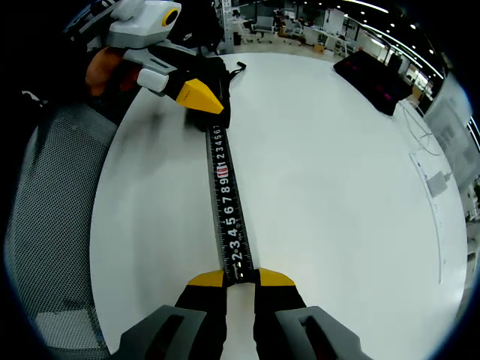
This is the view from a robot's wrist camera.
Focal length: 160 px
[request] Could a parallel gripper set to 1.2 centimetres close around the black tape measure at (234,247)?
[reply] no
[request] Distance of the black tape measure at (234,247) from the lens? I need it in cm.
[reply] 11.4
